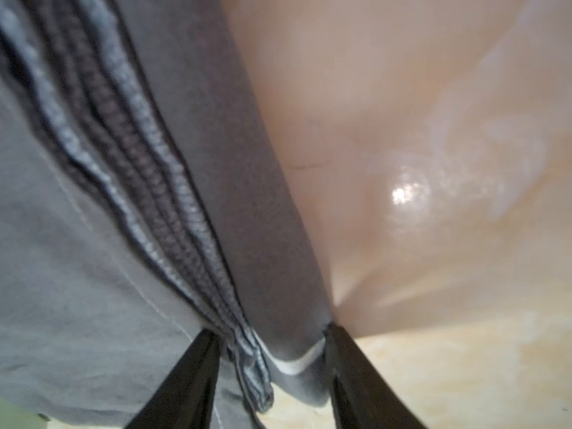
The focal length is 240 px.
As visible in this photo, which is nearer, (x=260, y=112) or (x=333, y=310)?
(x=260, y=112)

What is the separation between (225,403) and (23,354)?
0.11 meters

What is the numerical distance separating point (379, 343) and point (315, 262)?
0.05 metres

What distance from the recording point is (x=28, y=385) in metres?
0.14

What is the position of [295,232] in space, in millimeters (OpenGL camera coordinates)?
(3, -5, -77)

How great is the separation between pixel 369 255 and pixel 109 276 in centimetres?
9.3

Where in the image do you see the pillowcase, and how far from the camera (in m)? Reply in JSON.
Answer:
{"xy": [34, 223], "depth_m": 0.070}

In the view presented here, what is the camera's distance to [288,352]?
0.300 feet

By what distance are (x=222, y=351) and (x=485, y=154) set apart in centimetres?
10.4

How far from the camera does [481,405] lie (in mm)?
109

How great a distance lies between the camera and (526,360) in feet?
0.31

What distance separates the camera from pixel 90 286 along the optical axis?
85 millimetres

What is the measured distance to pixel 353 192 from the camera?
73mm

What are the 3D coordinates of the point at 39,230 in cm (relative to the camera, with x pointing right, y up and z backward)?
(-8.0, -0.5, -7.1)

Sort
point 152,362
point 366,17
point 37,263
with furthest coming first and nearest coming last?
point 152,362 → point 37,263 → point 366,17

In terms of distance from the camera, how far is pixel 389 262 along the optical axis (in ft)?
0.27

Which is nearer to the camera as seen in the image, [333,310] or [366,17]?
[366,17]

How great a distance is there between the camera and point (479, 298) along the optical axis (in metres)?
0.09
